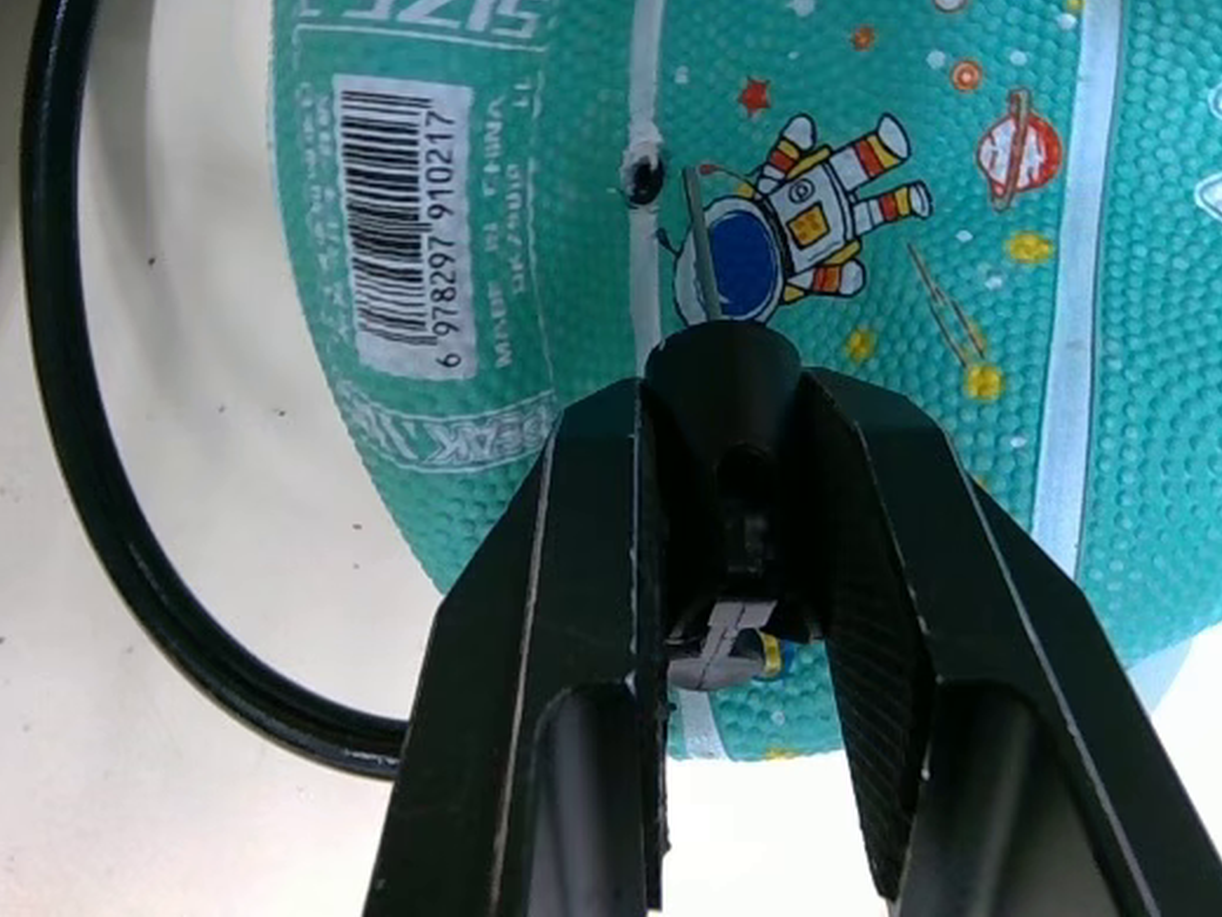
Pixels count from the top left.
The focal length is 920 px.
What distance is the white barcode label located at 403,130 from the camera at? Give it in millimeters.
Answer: 92mm
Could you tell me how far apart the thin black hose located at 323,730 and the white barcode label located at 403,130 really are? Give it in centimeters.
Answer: 7.3cm
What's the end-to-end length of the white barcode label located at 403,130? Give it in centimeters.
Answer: 3.1cm
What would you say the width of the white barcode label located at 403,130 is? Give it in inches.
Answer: 0.5in
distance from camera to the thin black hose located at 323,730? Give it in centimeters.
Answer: 11.1cm
